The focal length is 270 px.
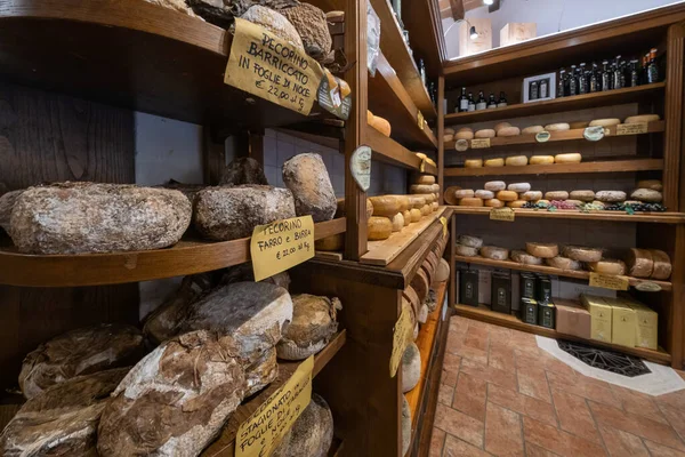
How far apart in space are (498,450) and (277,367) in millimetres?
1378

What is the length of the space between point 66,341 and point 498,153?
10.6 ft

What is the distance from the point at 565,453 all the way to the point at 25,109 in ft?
7.30

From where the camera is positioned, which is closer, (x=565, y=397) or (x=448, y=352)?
(x=565, y=397)

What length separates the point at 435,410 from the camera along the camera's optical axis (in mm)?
1484

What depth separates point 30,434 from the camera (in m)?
0.34

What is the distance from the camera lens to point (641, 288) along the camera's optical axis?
76.4 inches

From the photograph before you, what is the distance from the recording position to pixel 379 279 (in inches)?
26.2

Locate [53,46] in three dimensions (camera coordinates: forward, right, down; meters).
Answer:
(0.38, -0.41, -0.26)

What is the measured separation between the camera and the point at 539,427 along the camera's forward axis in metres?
1.40

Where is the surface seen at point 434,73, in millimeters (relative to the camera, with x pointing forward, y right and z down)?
(2508, 852, -1434)

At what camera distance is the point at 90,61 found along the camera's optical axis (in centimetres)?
43

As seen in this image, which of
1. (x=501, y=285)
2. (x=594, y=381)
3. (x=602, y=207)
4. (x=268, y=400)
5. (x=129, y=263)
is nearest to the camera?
(x=129, y=263)

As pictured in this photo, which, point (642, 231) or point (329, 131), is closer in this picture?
point (329, 131)

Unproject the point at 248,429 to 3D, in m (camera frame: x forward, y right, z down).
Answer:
(0.42, -0.14, 0.31)

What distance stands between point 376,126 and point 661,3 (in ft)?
9.93

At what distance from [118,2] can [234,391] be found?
54cm

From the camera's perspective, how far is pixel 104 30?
13.7 inches

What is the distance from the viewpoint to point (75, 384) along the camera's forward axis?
1.38 ft

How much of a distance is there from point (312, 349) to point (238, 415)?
19 cm

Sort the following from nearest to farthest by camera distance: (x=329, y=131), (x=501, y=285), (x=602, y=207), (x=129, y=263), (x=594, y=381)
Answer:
(x=129, y=263) → (x=329, y=131) → (x=594, y=381) → (x=602, y=207) → (x=501, y=285)

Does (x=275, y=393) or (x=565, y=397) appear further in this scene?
(x=565, y=397)

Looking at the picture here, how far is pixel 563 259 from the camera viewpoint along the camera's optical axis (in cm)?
225
